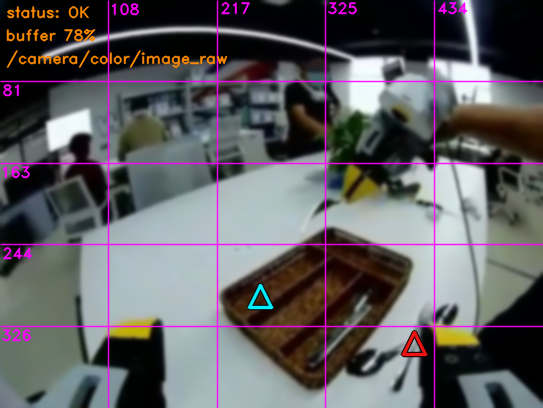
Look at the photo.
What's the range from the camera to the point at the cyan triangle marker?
45.9 cm

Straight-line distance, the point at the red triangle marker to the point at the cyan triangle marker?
32.2 cm

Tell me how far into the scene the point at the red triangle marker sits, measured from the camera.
30.0 cm

